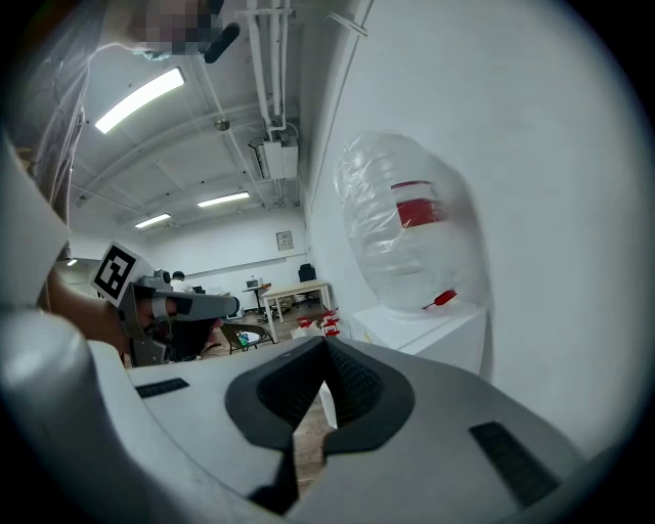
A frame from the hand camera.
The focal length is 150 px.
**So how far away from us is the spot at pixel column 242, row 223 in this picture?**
165.1 inches

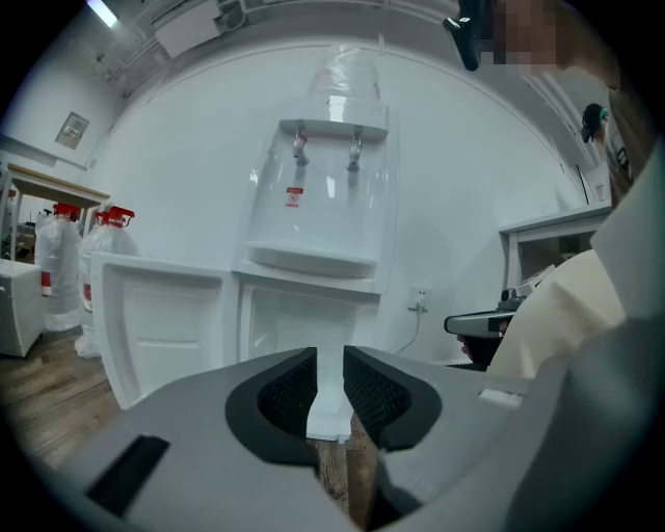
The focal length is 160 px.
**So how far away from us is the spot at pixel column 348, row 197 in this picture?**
11.9 inches

